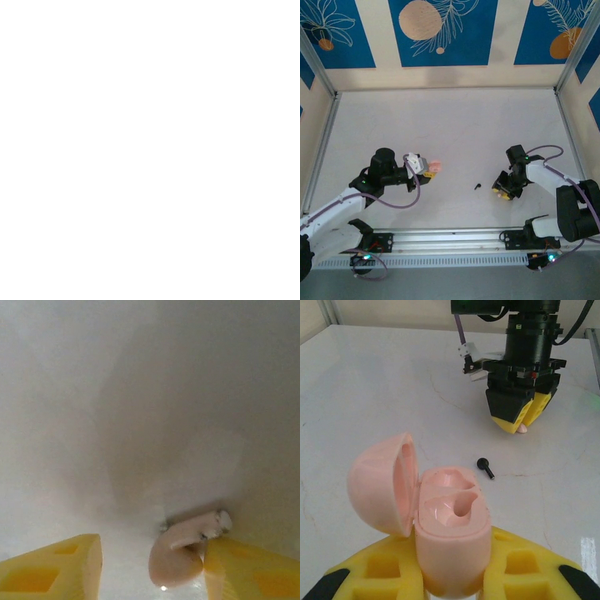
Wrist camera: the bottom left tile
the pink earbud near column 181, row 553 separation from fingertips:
0.011 m
